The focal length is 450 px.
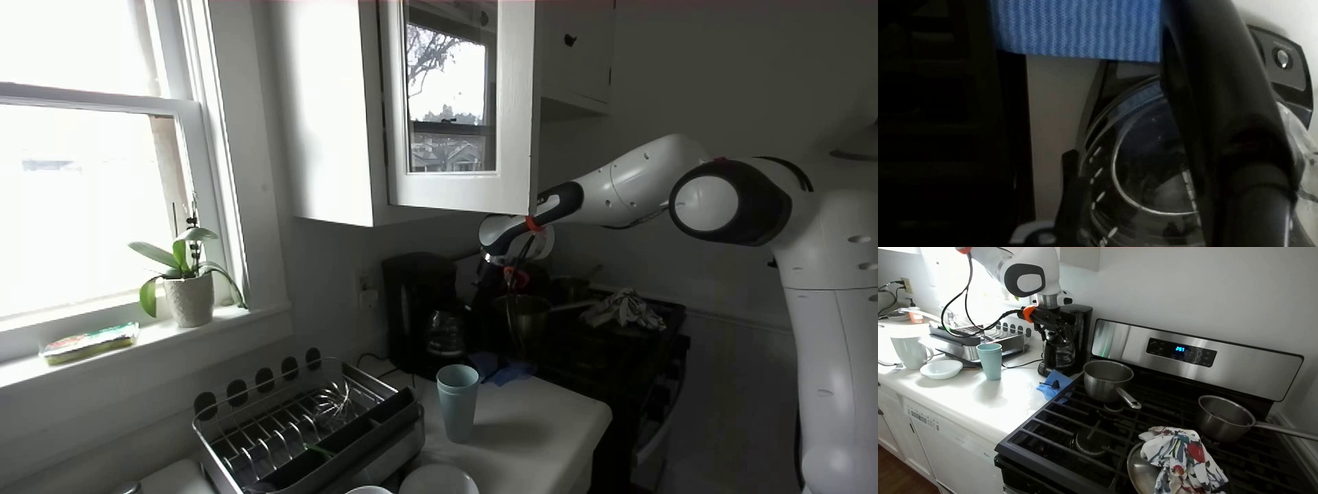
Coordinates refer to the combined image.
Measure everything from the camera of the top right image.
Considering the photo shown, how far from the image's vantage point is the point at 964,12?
268 mm

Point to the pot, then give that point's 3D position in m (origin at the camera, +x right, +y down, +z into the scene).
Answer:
[1154, 186], at (0.030, 0.034, 0.238)

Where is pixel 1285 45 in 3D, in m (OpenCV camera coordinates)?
(0.127, -0.053, 0.299)

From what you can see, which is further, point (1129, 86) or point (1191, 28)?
point (1129, 86)

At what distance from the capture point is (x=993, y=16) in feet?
0.914

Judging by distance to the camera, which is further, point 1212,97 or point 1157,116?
point 1157,116

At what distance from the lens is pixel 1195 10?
186mm

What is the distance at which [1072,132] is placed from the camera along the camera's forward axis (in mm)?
370

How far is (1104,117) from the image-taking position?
0.267m

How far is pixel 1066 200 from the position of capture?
138mm

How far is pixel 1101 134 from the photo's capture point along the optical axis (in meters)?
0.262

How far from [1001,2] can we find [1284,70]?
0.185 metres

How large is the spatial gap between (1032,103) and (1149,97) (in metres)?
0.124

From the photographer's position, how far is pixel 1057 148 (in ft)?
1.247

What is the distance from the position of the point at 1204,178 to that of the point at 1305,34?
0.685 feet

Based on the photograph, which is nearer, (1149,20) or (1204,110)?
(1204,110)

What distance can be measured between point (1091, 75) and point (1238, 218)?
0.699 ft

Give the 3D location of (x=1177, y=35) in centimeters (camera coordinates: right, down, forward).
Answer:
(3.4, -3.7, 19.0)
